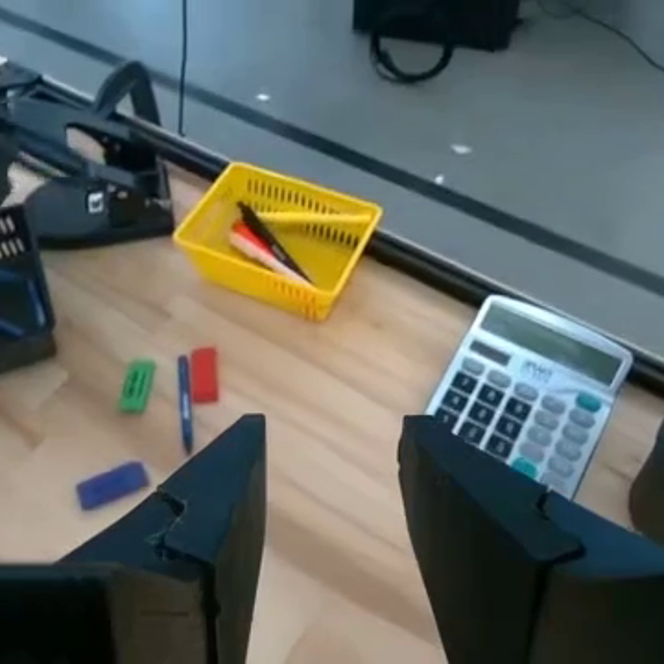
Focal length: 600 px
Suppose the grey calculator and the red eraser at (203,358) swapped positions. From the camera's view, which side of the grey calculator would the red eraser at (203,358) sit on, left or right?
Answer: right
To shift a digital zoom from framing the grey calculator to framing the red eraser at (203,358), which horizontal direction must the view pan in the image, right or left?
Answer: left
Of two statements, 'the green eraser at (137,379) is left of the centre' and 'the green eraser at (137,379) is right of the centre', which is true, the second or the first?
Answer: the first
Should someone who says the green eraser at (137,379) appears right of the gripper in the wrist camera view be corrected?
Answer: yes
